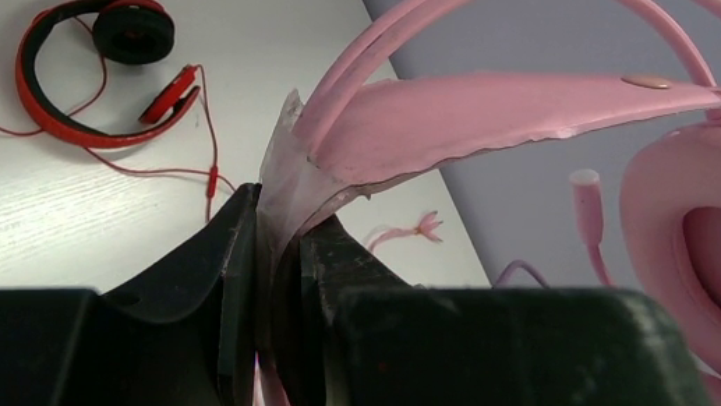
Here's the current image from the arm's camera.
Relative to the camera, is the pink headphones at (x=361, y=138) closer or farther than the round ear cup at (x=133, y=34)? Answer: closer
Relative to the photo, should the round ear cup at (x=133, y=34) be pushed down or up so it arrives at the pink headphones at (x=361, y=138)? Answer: down
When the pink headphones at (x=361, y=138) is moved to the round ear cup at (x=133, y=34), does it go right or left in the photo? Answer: left
